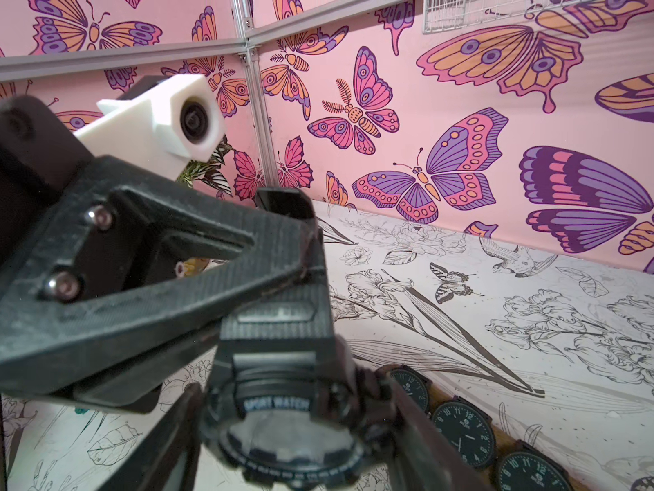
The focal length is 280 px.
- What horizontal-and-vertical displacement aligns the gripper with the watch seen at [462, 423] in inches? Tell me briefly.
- 4.8 inches right and 4.3 inches down, then it's aligned.
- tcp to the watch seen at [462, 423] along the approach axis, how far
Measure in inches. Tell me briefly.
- 2.4 inches more.
